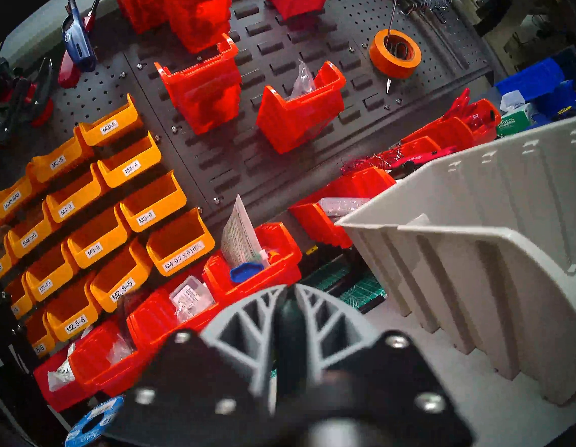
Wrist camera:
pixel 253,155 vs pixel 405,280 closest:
pixel 405,280
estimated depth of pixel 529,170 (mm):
164
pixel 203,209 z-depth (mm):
437
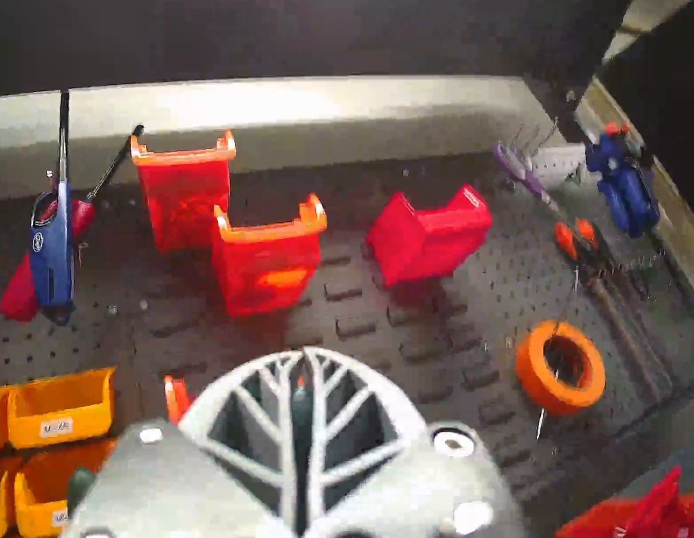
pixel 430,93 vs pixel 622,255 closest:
pixel 622,255
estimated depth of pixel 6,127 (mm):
655
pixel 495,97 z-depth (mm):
1070
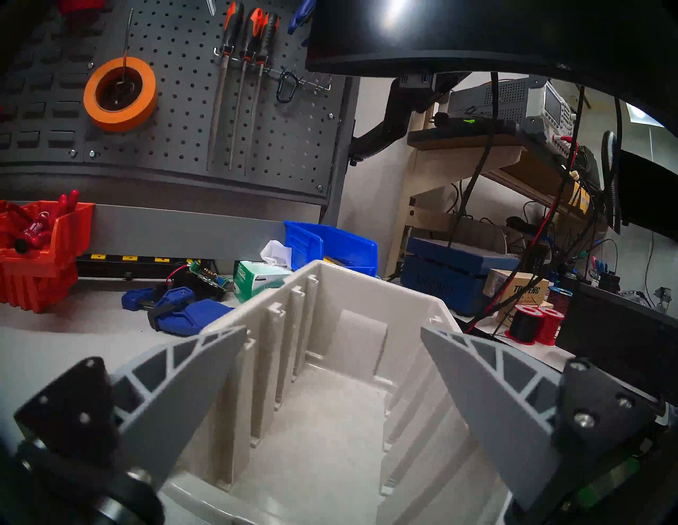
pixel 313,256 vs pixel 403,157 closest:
pixel 313,256
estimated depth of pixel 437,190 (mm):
821
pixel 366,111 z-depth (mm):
595
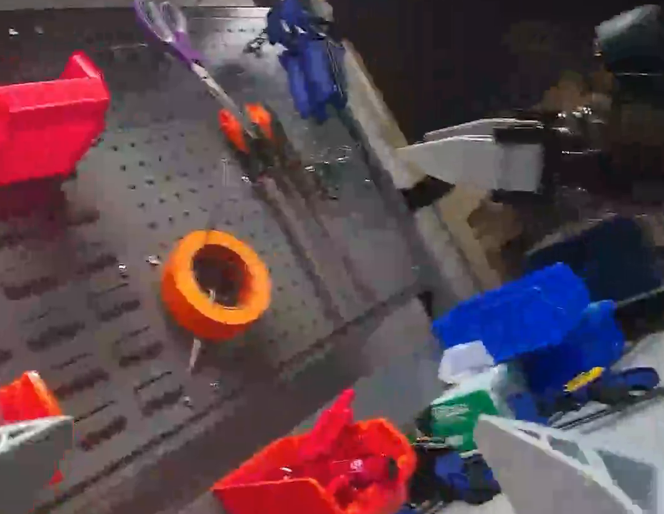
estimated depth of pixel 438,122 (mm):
744
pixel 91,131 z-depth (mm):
527
